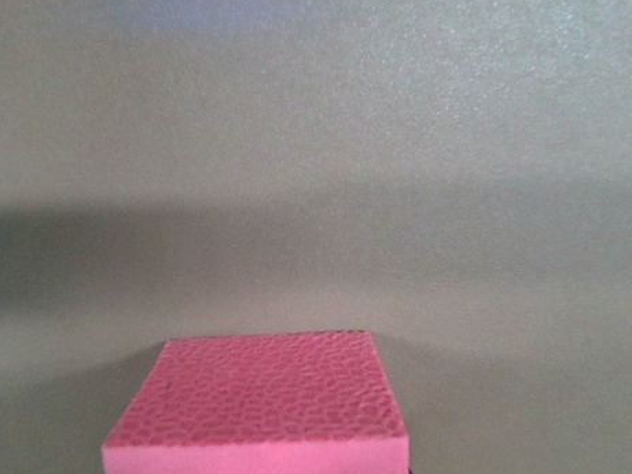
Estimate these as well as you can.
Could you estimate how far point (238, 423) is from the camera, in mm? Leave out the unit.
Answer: 110
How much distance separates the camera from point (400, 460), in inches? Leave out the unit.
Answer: 4.1
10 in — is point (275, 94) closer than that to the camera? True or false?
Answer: true
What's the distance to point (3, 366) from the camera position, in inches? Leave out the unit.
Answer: 6.1
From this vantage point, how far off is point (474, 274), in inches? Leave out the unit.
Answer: 6.3
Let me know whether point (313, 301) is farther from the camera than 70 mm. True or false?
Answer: true
